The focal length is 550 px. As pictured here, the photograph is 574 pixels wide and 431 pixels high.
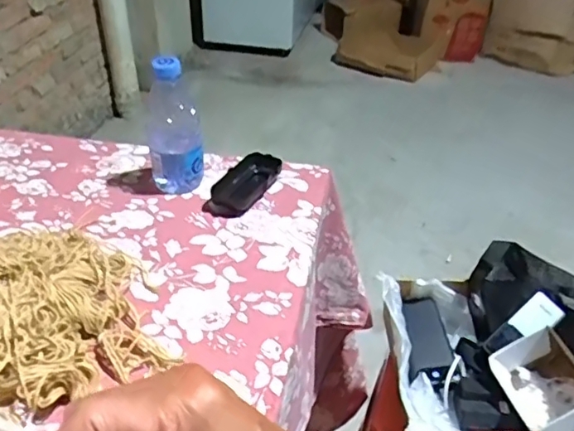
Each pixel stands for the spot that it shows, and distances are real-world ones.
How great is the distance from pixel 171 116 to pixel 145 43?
7.294ft

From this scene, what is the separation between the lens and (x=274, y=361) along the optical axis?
480 mm

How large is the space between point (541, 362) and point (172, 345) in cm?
52.1

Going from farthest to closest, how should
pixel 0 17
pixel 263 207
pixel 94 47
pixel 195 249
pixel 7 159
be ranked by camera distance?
1. pixel 94 47
2. pixel 0 17
3. pixel 7 159
4. pixel 263 207
5. pixel 195 249

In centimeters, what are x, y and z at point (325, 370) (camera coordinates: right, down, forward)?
(7.2, 28.6, 100.9)

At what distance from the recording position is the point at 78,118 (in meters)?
2.31

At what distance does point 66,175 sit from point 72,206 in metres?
0.07

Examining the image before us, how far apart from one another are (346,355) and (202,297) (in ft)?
1.70

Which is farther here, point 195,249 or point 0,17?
point 0,17

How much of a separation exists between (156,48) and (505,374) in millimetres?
2440

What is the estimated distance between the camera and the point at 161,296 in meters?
0.55

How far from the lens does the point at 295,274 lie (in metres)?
0.57

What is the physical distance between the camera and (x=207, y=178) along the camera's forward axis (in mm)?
724

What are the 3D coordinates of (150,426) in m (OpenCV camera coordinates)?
(-0.057, 0.088, 0.230)

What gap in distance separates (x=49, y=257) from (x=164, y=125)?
0.21 meters

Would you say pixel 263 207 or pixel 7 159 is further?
pixel 7 159

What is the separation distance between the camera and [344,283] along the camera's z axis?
2.710 ft

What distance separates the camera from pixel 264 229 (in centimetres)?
63.1

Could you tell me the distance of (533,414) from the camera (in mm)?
710

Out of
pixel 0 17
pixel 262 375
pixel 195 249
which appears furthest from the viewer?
pixel 0 17

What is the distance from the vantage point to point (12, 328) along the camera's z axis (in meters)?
0.46

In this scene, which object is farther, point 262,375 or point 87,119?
point 87,119

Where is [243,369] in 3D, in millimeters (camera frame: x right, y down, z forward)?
(-37, 133, 475)
